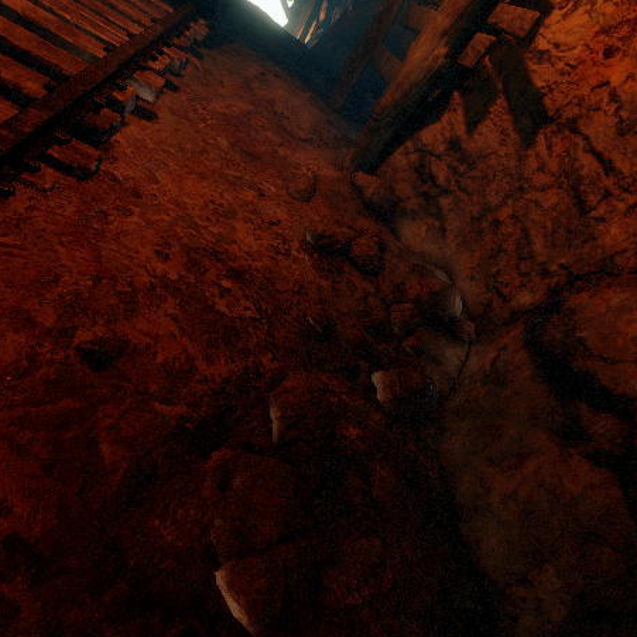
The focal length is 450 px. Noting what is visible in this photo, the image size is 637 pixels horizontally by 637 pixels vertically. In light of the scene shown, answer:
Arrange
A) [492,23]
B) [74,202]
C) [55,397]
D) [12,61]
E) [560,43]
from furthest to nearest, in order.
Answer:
1. [492,23]
2. [560,43]
3. [12,61]
4. [74,202]
5. [55,397]

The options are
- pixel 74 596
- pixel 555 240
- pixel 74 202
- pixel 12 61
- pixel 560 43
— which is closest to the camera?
pixel 74 596

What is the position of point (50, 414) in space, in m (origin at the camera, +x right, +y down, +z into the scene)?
(-0.64, 0.23, 1.12)

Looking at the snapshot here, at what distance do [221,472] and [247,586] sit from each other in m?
0.34

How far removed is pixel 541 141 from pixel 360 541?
2699 millimetres

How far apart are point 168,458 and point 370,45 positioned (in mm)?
5753

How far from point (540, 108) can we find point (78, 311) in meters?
3.05

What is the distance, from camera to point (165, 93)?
3344 millimetres

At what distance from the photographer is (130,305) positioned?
4.85 feet

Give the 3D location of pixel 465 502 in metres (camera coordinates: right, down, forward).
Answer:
(0.63, 0.78, 1.94)

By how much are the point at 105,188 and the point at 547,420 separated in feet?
6.88

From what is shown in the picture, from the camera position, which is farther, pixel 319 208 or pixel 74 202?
pixel 319 208

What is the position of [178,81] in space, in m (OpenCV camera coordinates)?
(-1.16, -1.99, 3.72)

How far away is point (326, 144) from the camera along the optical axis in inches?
188

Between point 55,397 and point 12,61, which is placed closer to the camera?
point 55,397

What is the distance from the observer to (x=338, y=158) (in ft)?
13.7

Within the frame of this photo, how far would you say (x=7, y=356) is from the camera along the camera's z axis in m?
1.14

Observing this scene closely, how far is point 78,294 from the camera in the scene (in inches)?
53.3

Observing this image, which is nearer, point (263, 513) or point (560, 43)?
point (263, 513)

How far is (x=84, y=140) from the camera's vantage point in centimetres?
210

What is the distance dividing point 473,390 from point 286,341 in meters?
1.02

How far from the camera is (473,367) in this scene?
2.50 metres

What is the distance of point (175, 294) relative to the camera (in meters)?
1.64
